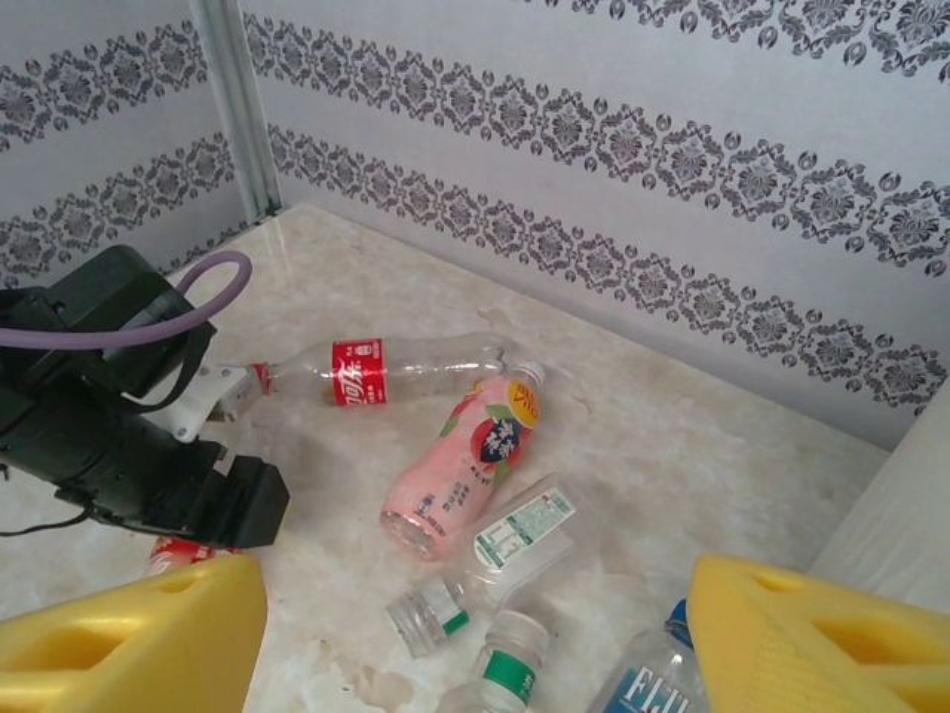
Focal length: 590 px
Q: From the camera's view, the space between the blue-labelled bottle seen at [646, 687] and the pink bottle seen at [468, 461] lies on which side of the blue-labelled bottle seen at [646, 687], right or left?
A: left
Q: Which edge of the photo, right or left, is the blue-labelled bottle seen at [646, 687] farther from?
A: left
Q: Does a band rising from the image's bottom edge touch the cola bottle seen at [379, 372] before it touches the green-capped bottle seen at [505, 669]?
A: no
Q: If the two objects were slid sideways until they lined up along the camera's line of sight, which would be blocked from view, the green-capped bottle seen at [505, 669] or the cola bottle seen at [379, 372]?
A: the cola bottle
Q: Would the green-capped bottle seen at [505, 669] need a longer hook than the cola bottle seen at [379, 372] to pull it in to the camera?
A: no
